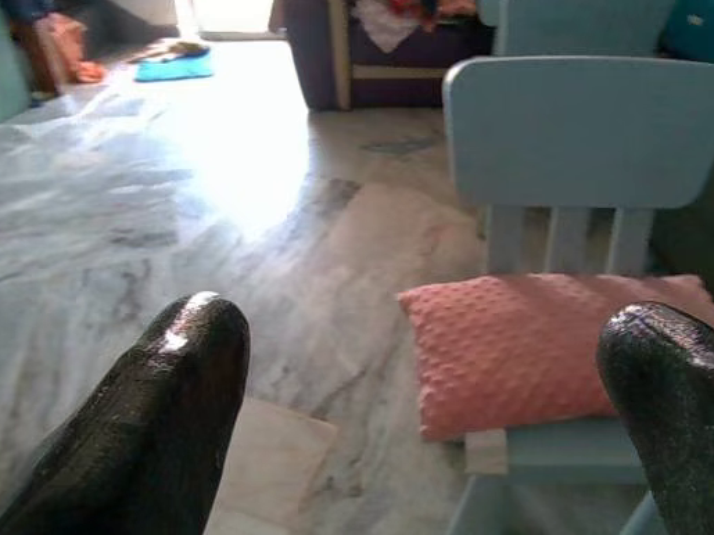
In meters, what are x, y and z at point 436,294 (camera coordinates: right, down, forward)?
(0.112, 0.038, 0.780)

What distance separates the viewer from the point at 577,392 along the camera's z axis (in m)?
0.630

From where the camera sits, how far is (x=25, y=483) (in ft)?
0.200

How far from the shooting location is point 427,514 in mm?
897

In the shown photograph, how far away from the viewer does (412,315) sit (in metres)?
0.769

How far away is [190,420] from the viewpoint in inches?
3.00

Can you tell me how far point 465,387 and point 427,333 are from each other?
0.099 meters

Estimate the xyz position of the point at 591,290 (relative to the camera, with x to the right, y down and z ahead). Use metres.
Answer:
(0.321, 0.031, 0.743)

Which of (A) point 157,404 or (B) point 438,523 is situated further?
(B) point 438,523

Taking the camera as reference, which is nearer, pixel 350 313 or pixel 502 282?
pixel 502 282

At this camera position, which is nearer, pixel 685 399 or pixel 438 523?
pixel 685 399

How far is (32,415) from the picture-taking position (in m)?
1.090

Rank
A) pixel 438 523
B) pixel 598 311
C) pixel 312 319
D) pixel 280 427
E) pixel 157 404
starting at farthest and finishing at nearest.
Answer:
pixel 312 319
pixel 280 427
pixel 438 523
pixel 598 311
pixel 157 404

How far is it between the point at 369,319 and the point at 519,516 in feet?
1.790

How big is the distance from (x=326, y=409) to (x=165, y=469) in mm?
1039

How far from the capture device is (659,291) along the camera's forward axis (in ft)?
2.450

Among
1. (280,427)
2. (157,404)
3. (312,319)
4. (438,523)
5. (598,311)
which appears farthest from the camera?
(312,319)

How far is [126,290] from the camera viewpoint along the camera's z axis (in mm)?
1392

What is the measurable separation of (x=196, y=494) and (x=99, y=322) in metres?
1.346

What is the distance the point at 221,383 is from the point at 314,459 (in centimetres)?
96.0

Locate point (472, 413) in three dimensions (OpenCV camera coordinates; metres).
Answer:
(0.134, 0.170, 0.637)

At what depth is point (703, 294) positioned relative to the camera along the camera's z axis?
0.751 m
